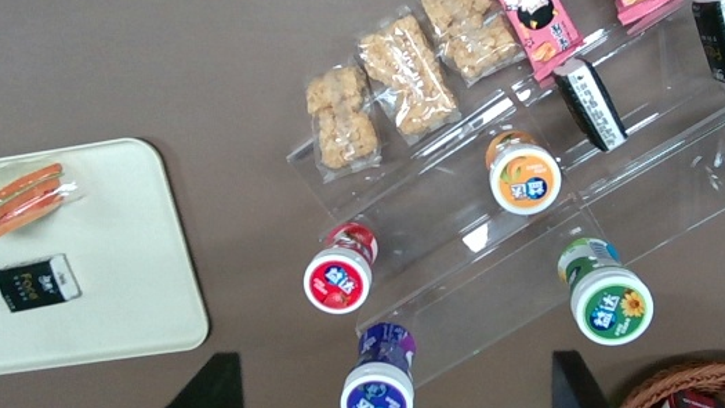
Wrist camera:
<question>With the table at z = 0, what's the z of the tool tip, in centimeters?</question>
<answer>roughly 43.7 centimeters</answer>
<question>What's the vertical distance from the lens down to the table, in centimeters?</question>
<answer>roughly 57.4 centimeters</answer>
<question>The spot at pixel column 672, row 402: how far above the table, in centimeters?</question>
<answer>roughly 6.0 centimeters</answer>
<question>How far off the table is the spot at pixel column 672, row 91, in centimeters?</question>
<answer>roughly 0.0 centimeters</answer>
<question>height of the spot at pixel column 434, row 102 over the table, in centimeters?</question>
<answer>roughly 5.2 centimeters</answer>
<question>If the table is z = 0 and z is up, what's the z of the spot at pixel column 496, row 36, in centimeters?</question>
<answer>roughly 5.3 centimeters</answer>
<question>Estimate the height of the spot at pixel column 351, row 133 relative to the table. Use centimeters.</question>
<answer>roughly 5.6 centimeters</answer>
